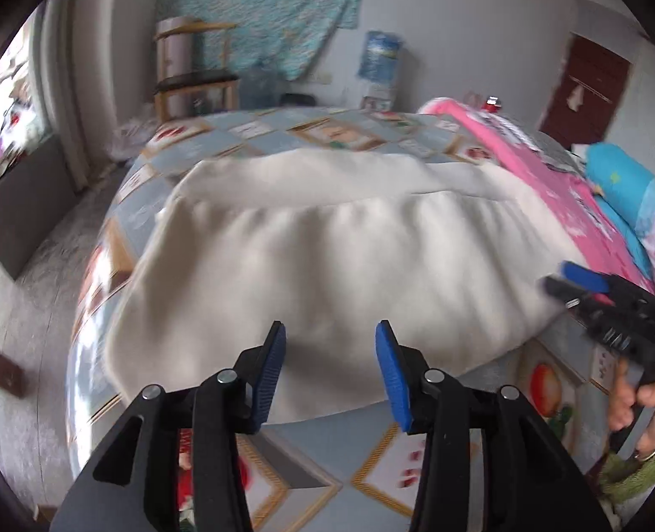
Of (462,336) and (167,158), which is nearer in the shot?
(462,336)

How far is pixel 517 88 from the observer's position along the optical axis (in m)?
1.593

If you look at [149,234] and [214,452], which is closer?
[214,452]

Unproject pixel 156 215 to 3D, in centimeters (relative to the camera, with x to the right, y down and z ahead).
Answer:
(-17.6, -5.1, 22.3)

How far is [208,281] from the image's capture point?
161 mm

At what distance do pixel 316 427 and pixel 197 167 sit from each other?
0.845ft

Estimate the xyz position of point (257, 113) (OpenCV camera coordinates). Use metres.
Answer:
(-0.136, -0.292, 0.429)

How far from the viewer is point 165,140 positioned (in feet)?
1.098

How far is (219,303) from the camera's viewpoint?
150 millimetres

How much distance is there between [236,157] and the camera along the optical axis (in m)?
0.312

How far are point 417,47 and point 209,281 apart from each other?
7.077ft

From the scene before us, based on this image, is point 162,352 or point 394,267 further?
point 394,267

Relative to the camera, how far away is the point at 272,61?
133.9 centimetres

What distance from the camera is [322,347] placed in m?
0.137

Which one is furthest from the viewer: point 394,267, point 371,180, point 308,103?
point 308,103

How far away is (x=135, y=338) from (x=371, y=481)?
15.9cm

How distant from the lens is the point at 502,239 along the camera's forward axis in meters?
0.236

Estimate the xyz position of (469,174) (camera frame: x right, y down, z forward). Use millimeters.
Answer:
(200, -129, 314)

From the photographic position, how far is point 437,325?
0.153 meters

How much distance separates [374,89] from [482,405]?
185.9 cm

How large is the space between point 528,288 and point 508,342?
0.253ft

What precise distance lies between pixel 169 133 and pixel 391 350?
0.475 m

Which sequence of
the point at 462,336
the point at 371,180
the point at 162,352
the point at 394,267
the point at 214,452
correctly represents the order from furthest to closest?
the point at 371,180 > the point at 394,267 > the point at 462,336 > the point at 162,352 > the point at 214,452
